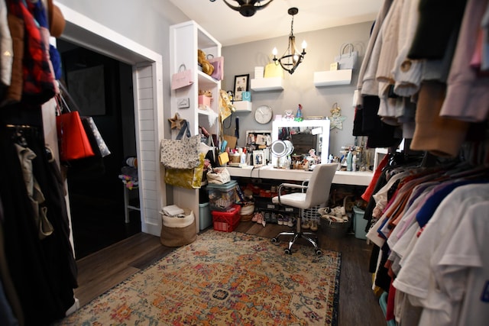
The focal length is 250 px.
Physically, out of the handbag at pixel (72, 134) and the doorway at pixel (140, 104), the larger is the doorway.
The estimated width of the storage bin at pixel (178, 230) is 0.4 meters.
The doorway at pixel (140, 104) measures 1.3 meters across.
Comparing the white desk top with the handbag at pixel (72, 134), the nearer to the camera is the handbag.
